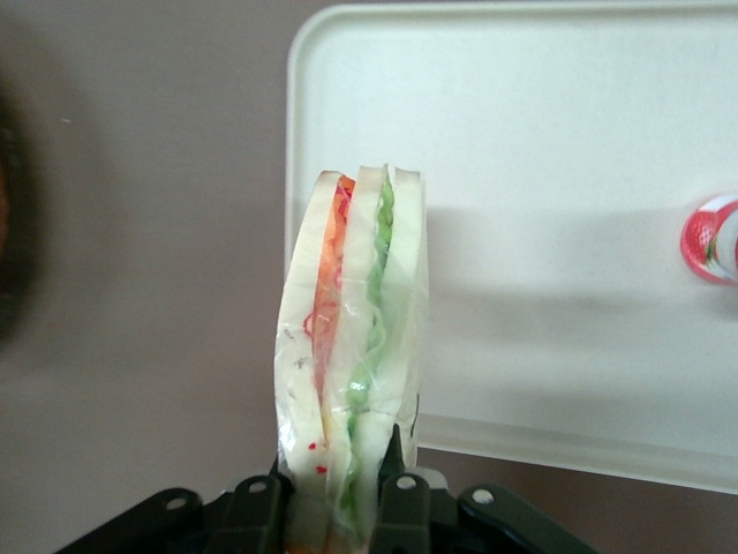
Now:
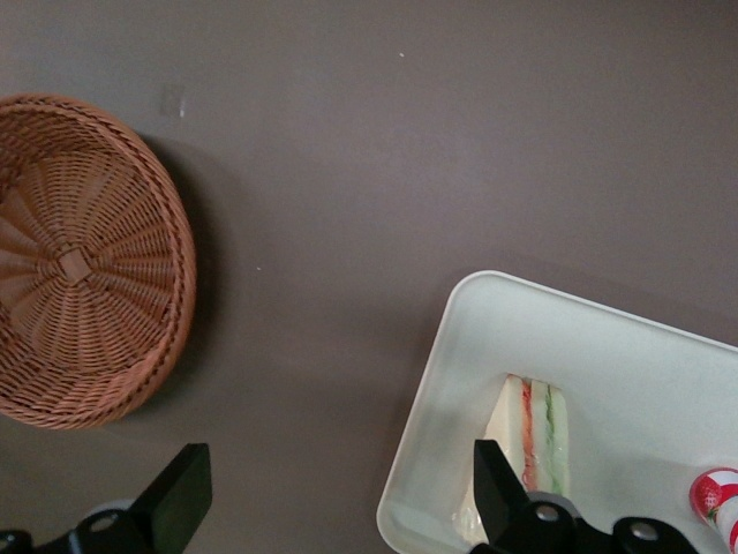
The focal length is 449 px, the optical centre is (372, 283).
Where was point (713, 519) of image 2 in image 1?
[713, 258]
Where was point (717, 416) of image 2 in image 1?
[695, 121]
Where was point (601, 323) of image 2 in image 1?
[503, 41]
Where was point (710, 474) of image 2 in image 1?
[702, 207]
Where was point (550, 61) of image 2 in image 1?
out of view
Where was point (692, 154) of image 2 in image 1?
out of view
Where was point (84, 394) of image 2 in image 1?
out of view
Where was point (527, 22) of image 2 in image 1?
out of view
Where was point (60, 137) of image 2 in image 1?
out of view
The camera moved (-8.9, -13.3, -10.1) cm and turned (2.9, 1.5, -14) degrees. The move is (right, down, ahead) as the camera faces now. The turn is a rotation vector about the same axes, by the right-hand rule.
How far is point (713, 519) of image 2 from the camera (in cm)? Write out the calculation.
Same point in image 1: (713, 258)
Lens distortion: small
Corrected for the turn = (713, 258) rotated by (-2.9, -1.5, 14) degrees = (689, 361)
Parallax in y = 361 − 519 = -158 px
Pixels from centre = 361 − 283 = 78 px
Depth = (focal length × move down − pixels from centre × move ahead) / parallax = (449 × (-13.3) − 78 × (-10.1)) / (-158) = (-5971.7 − (-787.8)) / (-158) = -5183.9 / (-158) = 32.8 cm
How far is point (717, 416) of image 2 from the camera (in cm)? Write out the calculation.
Same point in image 1: (695, 121)
Lens distortion: small
Corrected for the turn = (695, 121) rotated by (-2.9, -1.5, 14) degrees = (700, 227)
Parallax in y = 227 − 416 = -189 px
Pixels from centre = 227 − 283 = -56 px
Depth = (focal length × move down − pixels from centre × move ahead) / parallax = (449 × (-13.3) − (-56) × (-10.1)) / (-189) = (-5971.7 − 565.6) / (-189) = -6537.3 / (-189) = 34.6 cm
